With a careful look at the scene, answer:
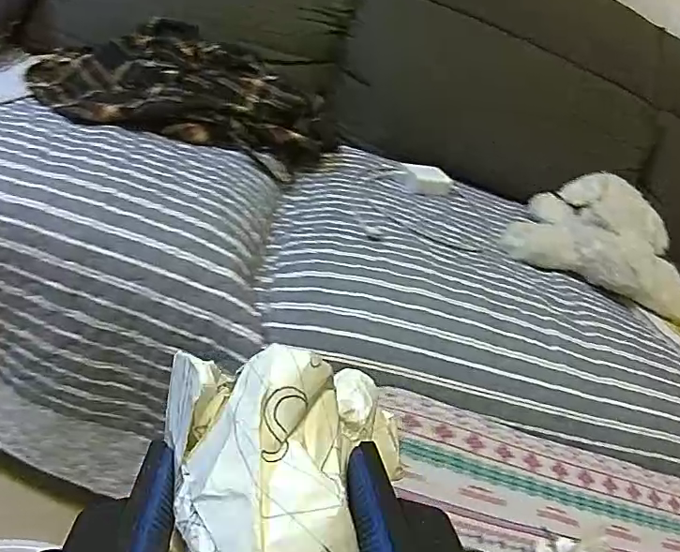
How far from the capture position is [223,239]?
1.666ft

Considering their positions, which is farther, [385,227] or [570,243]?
[570,243]

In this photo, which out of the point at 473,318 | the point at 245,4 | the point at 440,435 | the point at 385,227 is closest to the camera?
the point at 440,435

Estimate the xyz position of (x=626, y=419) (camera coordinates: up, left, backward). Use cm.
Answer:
(-13.2, -28.1, -50.1)

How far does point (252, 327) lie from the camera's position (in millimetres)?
475

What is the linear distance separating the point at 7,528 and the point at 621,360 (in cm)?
69.8

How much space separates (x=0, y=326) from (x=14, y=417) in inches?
4.51

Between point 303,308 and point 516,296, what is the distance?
230mm

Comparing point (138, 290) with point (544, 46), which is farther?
point (544, 46)

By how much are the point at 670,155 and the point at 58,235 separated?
998 mm

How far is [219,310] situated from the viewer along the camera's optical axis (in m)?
0.470

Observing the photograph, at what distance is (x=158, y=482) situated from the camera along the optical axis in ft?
0.311

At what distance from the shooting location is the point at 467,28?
889 millimetres

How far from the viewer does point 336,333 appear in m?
0.483

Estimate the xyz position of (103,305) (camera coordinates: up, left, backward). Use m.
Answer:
(-0.023, 0.201, -0.466)

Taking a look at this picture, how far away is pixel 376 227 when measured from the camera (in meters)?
0.635

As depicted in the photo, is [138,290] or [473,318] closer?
[138,290]

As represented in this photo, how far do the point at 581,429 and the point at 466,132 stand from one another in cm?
54.2

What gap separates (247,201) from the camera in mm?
595

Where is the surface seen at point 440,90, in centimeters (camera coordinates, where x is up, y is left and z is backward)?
(29.7, -16.5, -88.8)

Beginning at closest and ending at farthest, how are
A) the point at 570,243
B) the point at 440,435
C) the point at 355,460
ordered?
the point at 355,460 → the point at 440,435 → the point at 570,243

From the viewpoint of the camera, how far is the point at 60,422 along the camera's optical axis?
20.47 inches

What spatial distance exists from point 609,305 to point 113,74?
70.9 centimetres
